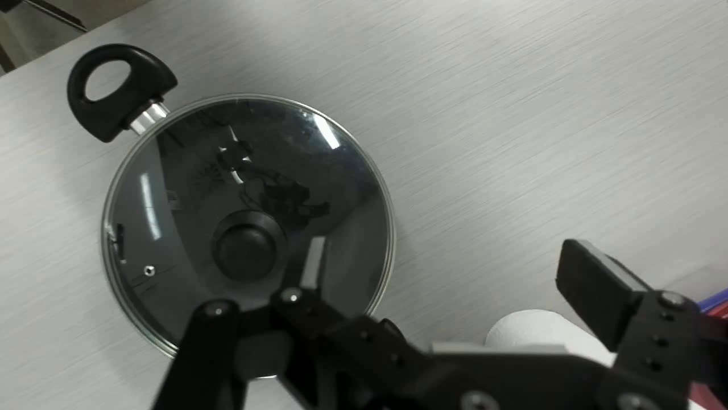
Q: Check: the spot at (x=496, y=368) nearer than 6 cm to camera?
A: No.
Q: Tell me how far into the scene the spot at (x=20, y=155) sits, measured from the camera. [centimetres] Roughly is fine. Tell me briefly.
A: Roughly 43 cm from the viewpoint.
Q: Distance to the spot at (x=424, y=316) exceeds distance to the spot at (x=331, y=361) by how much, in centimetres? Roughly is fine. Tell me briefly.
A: 41 cm farther.
